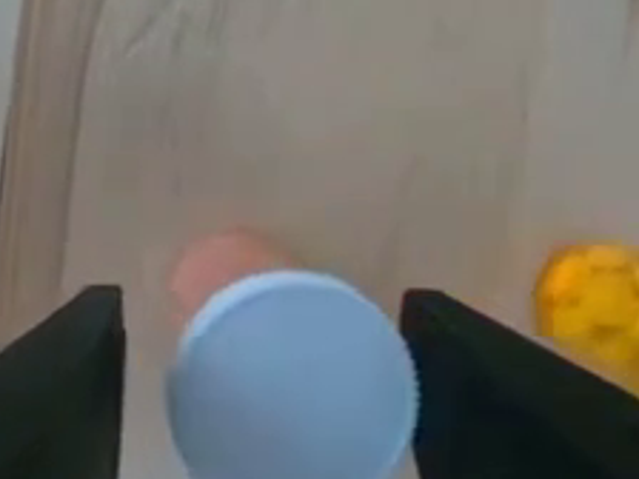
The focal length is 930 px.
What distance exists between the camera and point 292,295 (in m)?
0.09

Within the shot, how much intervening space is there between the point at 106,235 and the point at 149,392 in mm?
27

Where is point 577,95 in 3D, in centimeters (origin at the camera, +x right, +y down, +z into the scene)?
(4.4, -2.5, 16.7)

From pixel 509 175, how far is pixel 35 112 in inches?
3.20

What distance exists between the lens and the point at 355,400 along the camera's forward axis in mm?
91

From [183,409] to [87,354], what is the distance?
11 millimetres

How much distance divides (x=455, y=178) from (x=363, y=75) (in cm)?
2.4

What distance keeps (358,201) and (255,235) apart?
0.061 feet

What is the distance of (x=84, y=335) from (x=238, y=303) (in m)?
0.01

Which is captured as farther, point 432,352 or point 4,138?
point 4,138

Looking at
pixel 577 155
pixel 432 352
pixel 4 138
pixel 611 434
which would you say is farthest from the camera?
pixel 577 155

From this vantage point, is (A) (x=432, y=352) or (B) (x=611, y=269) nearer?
(A) (x=432, y=352)

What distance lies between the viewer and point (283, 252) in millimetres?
157

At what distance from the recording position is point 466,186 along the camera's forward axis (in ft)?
0.54

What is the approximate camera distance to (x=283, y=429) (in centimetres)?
9.0

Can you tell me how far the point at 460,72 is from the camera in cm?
16.1

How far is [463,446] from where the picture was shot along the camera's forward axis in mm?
91

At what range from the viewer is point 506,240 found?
16.6 cm

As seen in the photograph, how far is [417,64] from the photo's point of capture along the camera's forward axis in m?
0.16

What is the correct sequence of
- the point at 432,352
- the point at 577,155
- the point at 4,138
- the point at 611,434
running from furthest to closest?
the point at 577,155 > the point at 4,138 > the point at 432,352 > the point at 611,434

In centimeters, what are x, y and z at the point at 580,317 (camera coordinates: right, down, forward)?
(4.0, 1.2, 15.3)

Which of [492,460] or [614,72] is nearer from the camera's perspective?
[492,460]

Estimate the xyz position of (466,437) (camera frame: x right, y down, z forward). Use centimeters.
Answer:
(1.3, 1.8, 9.1)
